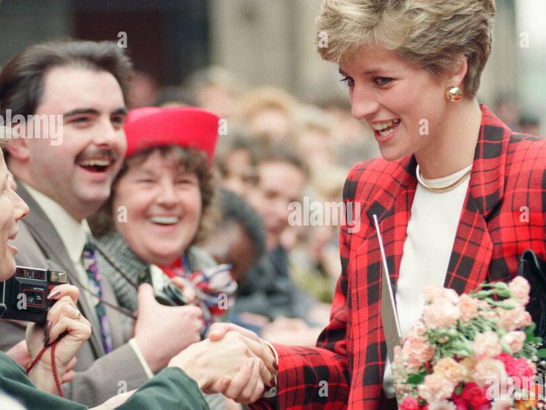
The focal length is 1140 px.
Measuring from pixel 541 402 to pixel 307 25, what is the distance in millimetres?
12347

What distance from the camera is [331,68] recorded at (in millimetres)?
14522

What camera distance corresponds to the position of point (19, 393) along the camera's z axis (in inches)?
100

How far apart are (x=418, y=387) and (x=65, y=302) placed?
42.7 inches

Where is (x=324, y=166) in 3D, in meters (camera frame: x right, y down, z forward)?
(0.35, -0.26, 7.73)

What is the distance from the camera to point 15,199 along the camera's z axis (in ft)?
9.64

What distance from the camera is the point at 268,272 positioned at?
619cm

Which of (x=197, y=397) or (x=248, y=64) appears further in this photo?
(x=248, y=64)

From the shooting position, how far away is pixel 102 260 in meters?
3.96

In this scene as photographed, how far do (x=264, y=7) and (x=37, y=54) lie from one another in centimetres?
1109

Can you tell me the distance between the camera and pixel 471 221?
2902 mm

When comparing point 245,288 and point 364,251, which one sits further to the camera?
point 245,288

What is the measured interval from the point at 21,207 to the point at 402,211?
1016 mm

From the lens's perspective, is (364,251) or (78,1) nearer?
(364,251)

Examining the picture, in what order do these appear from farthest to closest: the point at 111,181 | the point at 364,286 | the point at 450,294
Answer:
the point at 111,181
the point at 364,286
the point at 450,294

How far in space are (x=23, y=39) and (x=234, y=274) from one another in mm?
11157

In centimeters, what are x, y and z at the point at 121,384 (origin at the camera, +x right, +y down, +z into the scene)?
(-45, 53, 340)

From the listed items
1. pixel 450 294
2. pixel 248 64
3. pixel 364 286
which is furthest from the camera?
pixel 248 64

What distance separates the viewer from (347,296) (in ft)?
11.0

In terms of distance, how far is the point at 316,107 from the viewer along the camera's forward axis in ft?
33.7

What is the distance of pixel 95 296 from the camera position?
3687mm

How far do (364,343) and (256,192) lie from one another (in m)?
3.47

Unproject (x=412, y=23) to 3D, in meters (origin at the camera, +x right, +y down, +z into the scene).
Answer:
(0.36, -0.46, 2.92)
